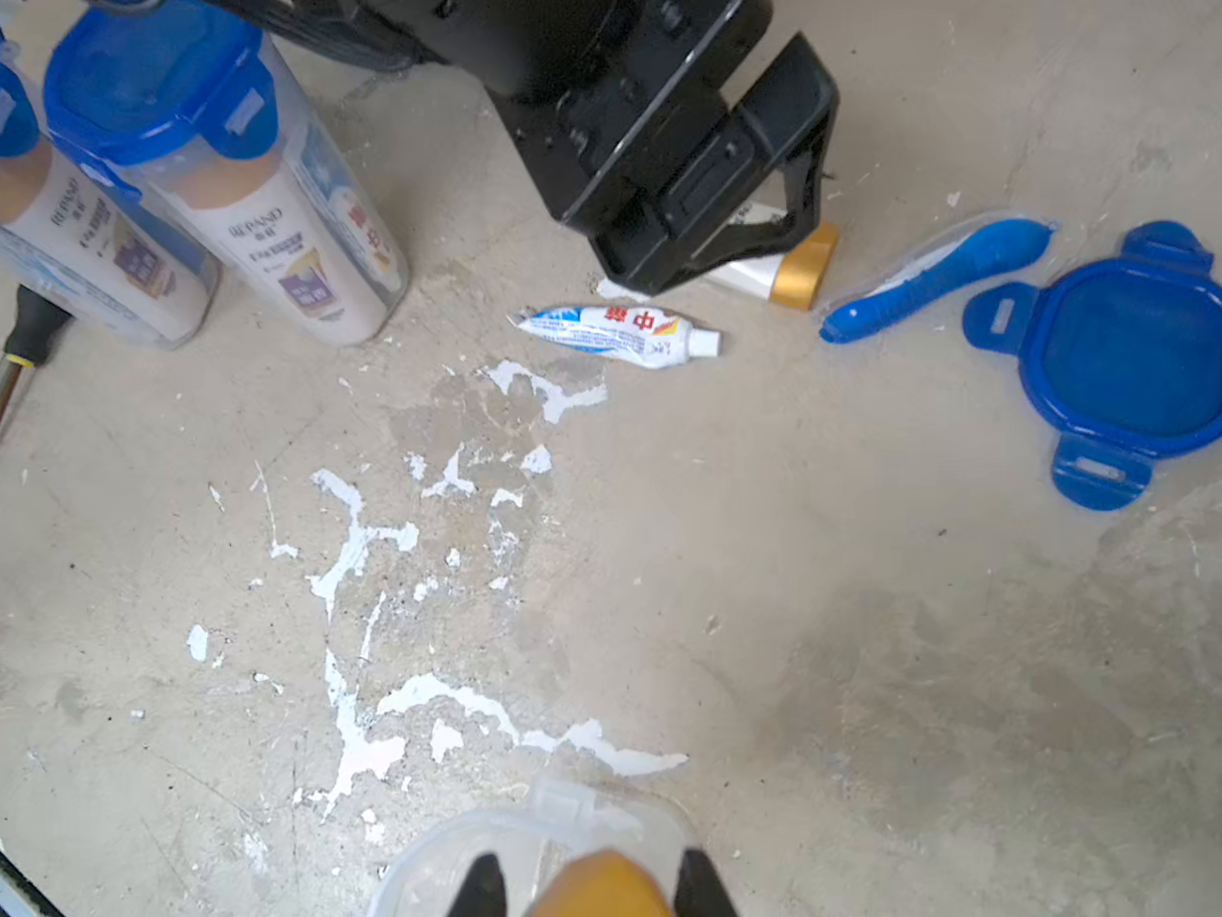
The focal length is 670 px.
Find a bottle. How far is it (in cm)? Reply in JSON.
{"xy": [179, 110], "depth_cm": 23.1}
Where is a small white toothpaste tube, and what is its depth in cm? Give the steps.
Position in the image: (650, 339)
Opposite edges: (544, 310), (717, 355)
Apparent span = √((717 − 544)² + (355 − 310)²) = 179 px
True span ≈ 8.6 cm
Depth = focal length × true span / apparent span = 670 × 8.6 / 179 = 32.2 cm
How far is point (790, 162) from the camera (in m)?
0.183
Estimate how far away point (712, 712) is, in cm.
28.1
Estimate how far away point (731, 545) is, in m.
0.299
